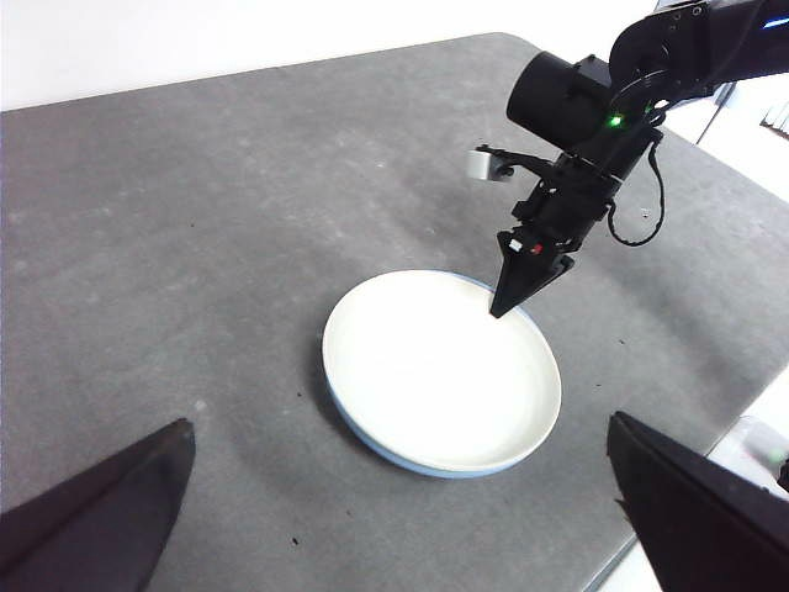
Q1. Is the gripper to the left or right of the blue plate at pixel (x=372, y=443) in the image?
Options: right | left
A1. right

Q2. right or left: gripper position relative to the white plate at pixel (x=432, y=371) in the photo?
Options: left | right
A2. left

